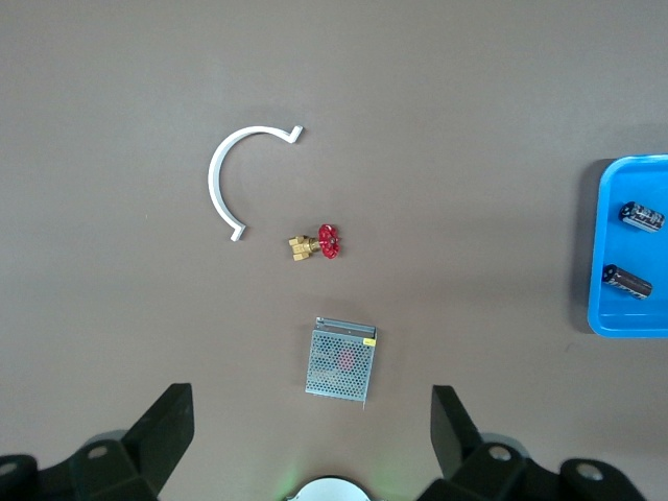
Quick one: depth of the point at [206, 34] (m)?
0.59 m

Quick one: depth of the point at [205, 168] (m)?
0.63 m

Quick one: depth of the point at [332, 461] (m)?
0.72 m

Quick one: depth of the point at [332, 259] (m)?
0.64 m

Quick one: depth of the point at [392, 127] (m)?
0.59 m

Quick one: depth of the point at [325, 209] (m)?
0.62 m

